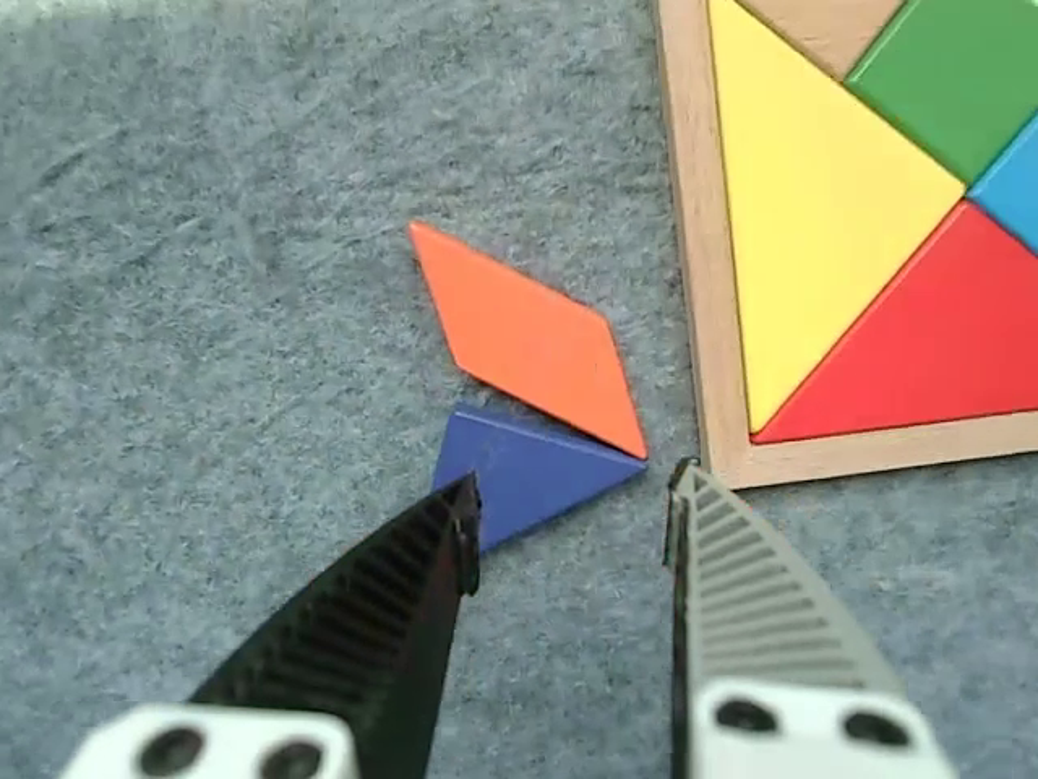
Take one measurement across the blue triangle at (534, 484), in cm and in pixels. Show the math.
True span ≈ 2.7 cm
Edges: (519, 534), (552, 426)
Span in pixels = √((552 - 519)² + (534 - 426)²) = 113 px
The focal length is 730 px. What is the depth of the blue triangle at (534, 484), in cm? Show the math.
Distance from the camera = focal length × true span / span in pixels = 730 × 2.7 / 113 = 17.4 cm
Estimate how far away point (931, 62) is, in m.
0.148
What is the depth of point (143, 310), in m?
0.174
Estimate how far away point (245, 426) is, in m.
0.179
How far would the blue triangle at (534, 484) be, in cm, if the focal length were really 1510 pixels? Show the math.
Distance from the camera = focal length × true span / span in pixels = 1510 × 2.7 / 113 = 36.1 cm
